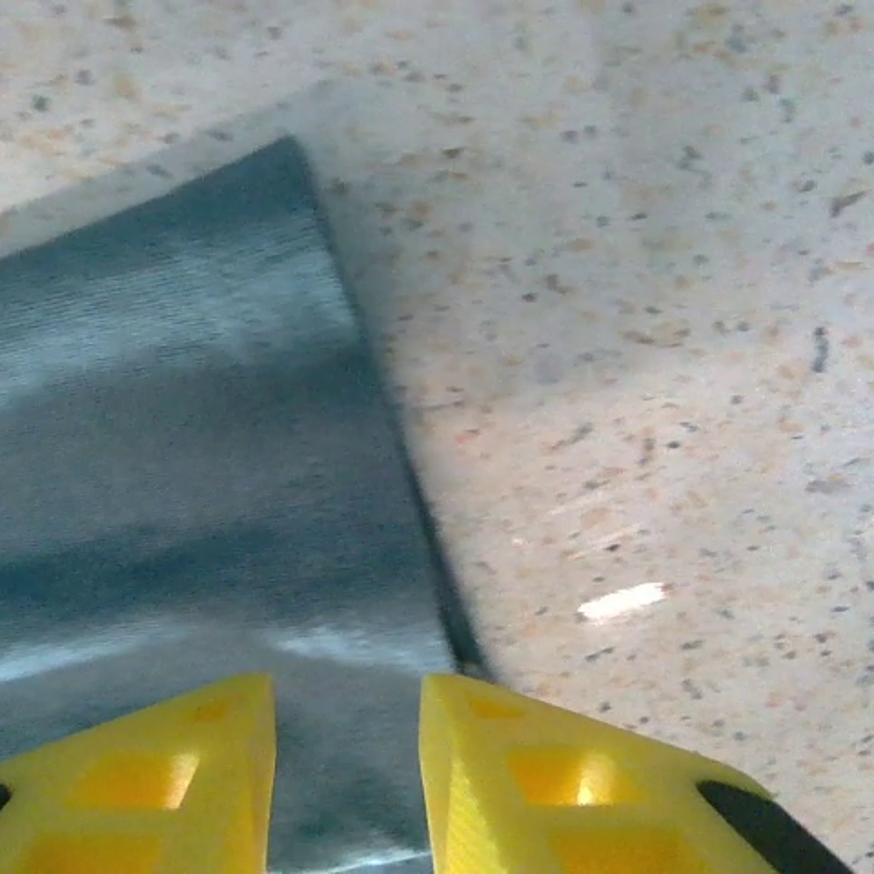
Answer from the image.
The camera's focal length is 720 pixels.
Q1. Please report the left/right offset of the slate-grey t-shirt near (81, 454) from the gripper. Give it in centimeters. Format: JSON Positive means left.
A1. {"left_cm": 5.0}

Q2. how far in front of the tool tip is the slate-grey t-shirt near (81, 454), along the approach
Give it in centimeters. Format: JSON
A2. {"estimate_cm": 5.3}

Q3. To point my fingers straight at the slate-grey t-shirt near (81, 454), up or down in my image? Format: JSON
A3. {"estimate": "up"}

